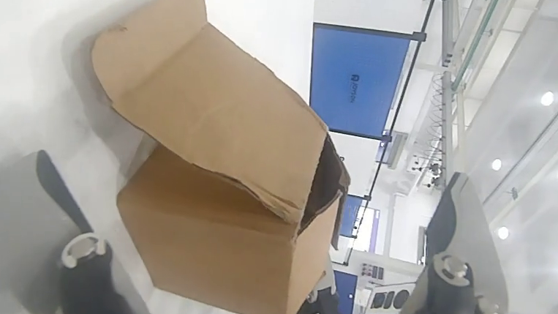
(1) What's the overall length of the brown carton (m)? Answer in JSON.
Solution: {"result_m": 0.149}
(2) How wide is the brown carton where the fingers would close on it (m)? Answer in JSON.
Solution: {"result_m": 0.098}
